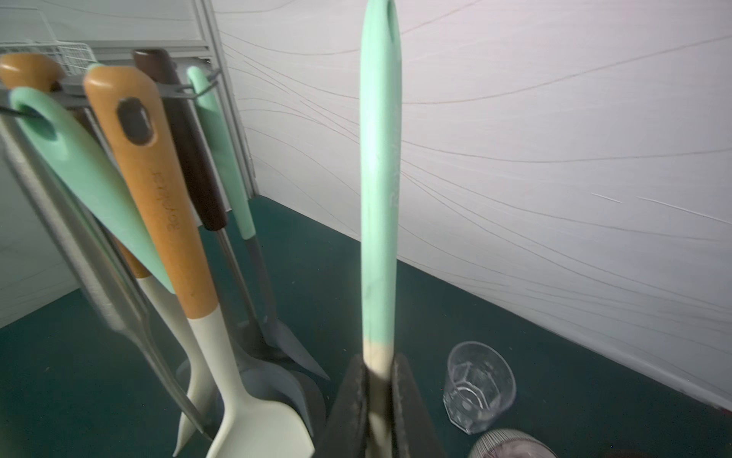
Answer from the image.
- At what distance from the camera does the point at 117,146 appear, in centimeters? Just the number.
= 10.2
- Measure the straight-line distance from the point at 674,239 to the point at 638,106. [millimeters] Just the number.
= 176
